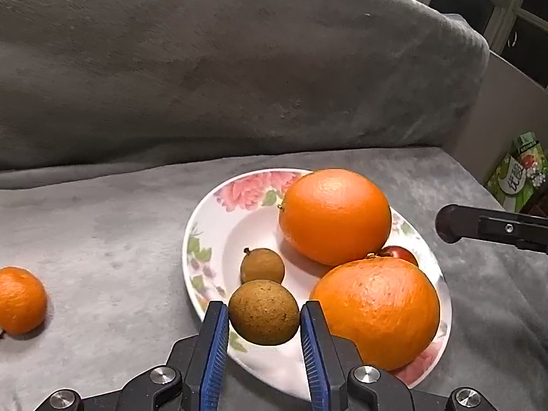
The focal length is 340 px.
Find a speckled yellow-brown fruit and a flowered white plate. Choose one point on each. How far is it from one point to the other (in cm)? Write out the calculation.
Speckled yellow-brown fruit: pixel (263, 311), depth ≈ 11.5 cm
Flowered white plate: pixel (236, 217), depth ≈ 22.7 cm
Offset in the image plane ≈ 3.9 cm
Depth offset = 22.7 - 11.5 = 11.2 cm
Straight-line distance = sqrt(offset in the image plane^2 + depth offset^2) = sqrt(3.9^2 + 11.2^2) = 11.9 cm
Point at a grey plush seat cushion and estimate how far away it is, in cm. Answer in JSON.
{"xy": [120, 311], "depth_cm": 17.6}
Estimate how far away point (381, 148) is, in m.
0.400
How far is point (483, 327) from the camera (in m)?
0.222
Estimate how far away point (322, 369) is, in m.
0.084
